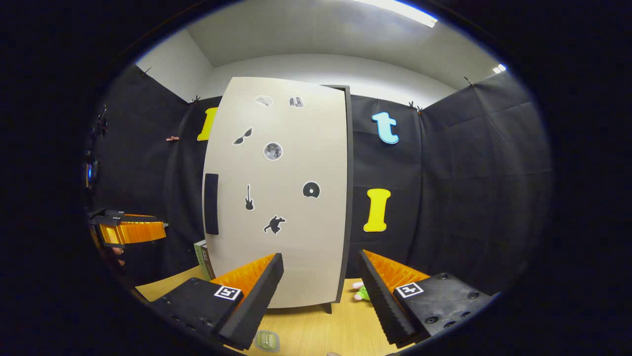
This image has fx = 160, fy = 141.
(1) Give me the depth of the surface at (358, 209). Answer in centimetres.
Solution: Roughly 88.8 centimetres.
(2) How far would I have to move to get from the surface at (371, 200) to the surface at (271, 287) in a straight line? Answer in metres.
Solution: Roughly 0.870 metres.
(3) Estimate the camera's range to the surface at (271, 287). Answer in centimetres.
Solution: Roughly 10.1 centimetres.
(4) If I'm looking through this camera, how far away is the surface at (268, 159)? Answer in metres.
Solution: Roughly 0.382 metres.
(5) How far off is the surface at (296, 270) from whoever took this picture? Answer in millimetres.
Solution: Roughly 349 millimetres.
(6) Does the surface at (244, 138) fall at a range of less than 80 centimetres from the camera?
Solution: Yes.
